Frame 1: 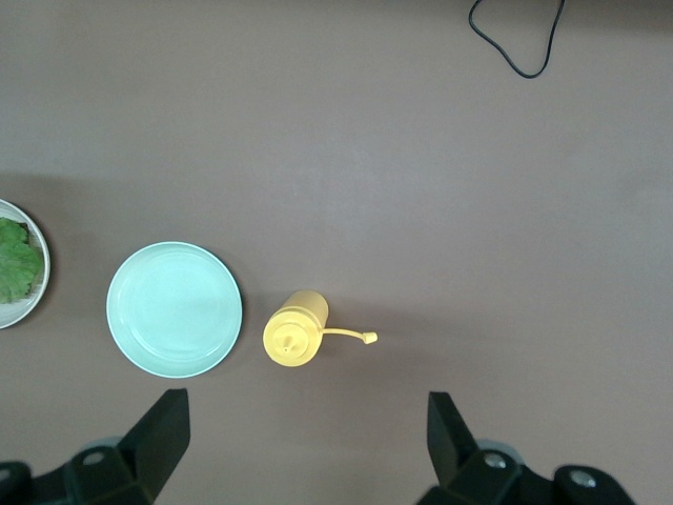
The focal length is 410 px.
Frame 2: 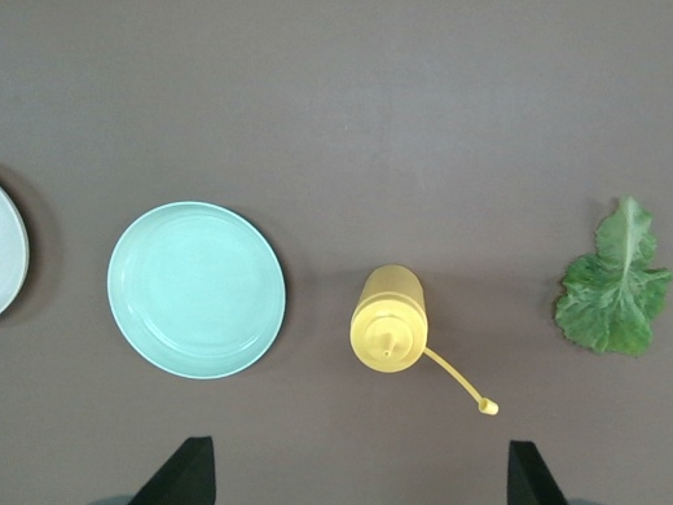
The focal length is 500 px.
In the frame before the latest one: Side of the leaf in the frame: left.
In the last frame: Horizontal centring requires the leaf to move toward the left.
